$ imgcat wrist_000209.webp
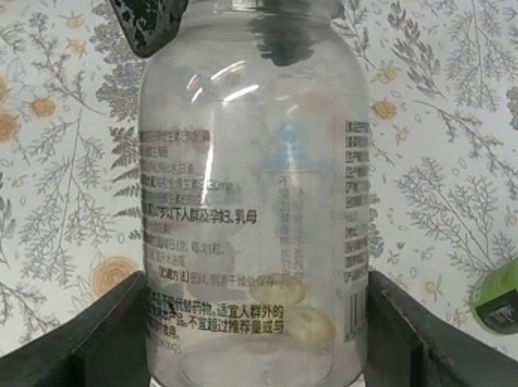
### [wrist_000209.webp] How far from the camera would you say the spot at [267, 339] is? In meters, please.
0.111

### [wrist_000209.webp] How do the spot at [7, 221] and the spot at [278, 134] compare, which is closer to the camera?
spot at [278, 134]

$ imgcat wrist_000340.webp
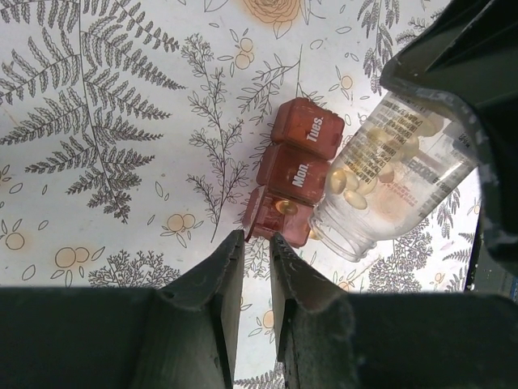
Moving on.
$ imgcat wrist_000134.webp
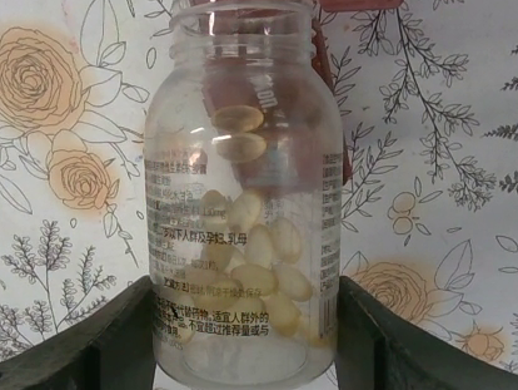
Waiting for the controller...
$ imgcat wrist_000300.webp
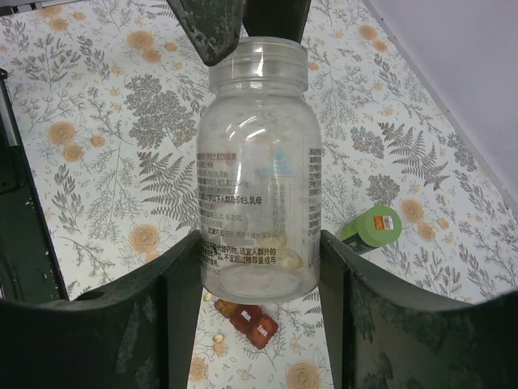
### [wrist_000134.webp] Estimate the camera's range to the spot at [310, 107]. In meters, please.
0.114

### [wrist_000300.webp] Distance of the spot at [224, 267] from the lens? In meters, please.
0.114

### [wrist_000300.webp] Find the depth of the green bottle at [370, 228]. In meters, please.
0.392

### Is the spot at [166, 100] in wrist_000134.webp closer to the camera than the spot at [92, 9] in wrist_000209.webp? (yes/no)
Yes

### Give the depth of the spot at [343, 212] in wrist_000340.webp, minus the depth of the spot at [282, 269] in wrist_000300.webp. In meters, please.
0.029

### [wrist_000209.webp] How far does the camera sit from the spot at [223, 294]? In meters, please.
0.111

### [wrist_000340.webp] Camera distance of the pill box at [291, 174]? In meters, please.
0.183

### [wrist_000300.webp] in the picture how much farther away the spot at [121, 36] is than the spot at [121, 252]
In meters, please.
0.125

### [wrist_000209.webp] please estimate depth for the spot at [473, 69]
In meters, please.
0.553

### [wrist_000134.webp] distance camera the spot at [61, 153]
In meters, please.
0.197

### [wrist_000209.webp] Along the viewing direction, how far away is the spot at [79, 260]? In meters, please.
0.470

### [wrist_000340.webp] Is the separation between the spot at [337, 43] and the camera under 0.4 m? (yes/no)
Yes

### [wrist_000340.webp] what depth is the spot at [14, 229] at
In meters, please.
0.158

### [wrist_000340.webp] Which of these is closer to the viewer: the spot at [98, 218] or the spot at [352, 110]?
spot at [98, 218]

